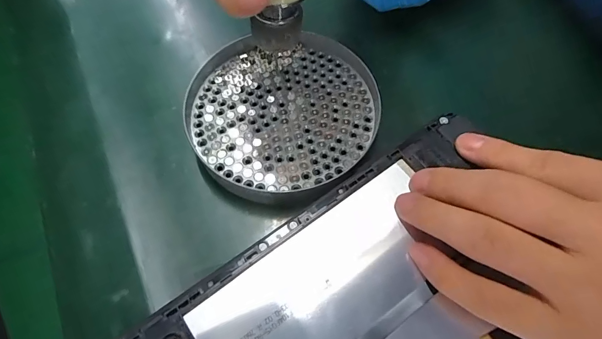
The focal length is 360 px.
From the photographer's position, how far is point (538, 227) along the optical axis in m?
0.138

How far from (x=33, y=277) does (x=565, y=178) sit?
10.35 inches

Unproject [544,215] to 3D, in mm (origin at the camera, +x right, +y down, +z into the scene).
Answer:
(92, 18, 137)

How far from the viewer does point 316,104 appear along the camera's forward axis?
8.84 inches

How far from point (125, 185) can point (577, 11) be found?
13.36 inches

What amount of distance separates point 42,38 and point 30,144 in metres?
0.089

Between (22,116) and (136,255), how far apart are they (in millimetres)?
128

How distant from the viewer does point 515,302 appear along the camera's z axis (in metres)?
0.139

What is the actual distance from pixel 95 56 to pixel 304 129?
0.532 feet

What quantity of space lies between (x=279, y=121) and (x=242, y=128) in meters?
0.023

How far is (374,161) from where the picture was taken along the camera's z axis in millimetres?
193

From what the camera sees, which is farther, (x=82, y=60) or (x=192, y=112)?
(x=82, y=60)

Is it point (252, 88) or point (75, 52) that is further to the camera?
point (75, 52)

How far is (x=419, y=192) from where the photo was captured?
0.576 ft

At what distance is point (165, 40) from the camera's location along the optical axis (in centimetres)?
26.6

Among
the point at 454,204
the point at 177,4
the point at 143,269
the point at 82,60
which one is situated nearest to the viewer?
the point at 454,204

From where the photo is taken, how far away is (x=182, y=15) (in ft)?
0.912

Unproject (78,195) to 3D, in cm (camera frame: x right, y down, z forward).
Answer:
(-12.7, 1.5, 20.8)

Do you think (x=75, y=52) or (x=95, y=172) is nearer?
(x=95, y=172)

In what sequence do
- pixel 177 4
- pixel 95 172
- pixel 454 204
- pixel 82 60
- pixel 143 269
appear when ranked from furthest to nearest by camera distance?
1. pixel 177 4
2. pixel 82 60
3. pixel 95 172
4. pixel 143 269
5. pixel 454 204

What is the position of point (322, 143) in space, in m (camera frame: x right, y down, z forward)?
(0.012, -0.015, 0.213)

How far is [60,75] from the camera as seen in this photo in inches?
9.72

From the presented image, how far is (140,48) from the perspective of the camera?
0.861 feet
